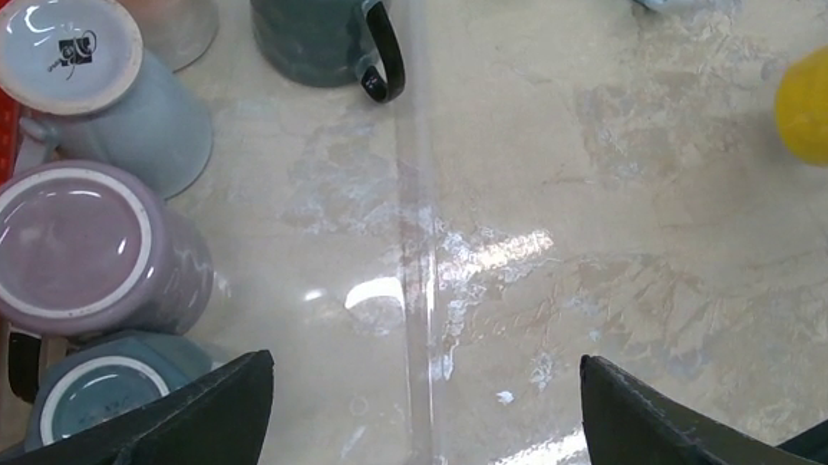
Determine whether a 4 cm forward translation of the gripper leaves the fingertips short of the point level with the purple mug. (Y/N) Y
To be horizontally centred in the wrist-camera photo, does the purple mug need to move right or left? right
